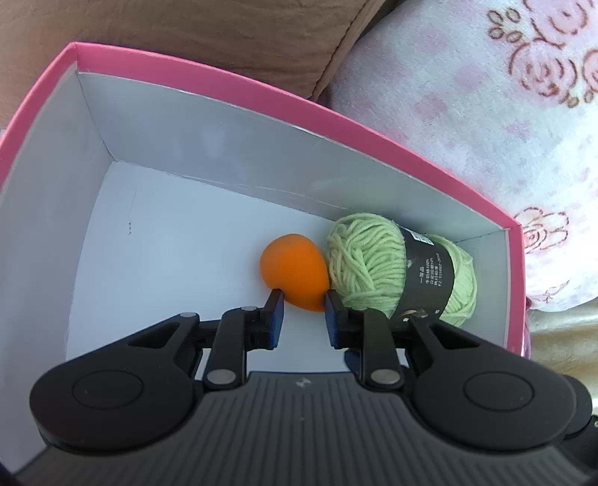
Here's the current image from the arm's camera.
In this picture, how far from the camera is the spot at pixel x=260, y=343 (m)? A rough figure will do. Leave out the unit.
0.10
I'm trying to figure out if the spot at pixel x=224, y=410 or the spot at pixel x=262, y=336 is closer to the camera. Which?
spot at pixel x=224, y=410
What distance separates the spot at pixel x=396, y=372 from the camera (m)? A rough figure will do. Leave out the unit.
0.06
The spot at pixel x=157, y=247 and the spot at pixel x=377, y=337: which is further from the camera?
spot at pixel x=157, y=247
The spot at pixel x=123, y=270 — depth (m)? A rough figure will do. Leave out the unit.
0.14
